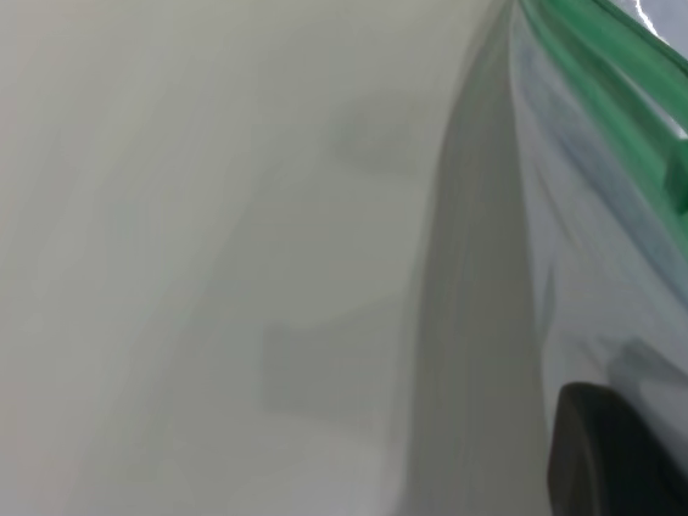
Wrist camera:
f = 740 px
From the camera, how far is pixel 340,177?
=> 237 millimeters
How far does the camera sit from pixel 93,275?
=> 219 millimeters
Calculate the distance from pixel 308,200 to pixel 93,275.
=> 68 millimeters
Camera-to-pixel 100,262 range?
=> 221 millimeters
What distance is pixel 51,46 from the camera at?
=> 253 millimeters
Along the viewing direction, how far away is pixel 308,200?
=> 233 millimeters
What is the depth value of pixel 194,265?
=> 222 millimeters
